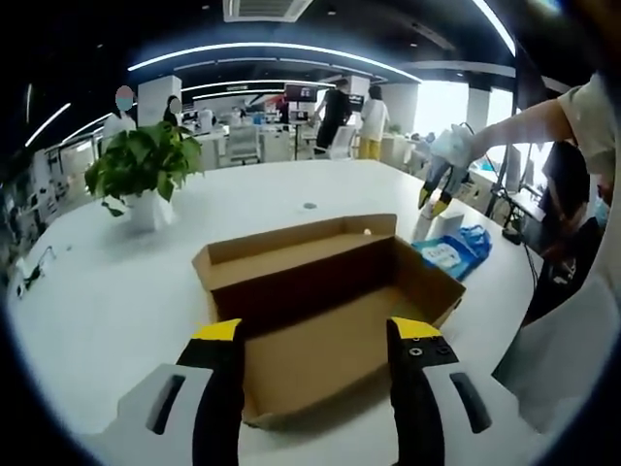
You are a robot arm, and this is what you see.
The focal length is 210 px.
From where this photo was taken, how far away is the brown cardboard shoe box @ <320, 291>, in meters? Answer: 0.291 meters
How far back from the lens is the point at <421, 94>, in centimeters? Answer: 410.0 centimeters
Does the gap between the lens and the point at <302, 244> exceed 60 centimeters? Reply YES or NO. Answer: NO
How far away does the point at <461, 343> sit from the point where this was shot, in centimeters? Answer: 22.9 centimeters
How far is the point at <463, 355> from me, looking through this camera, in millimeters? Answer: 209 millimeters
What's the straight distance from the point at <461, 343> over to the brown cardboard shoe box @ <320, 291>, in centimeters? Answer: 24.8 centimeters
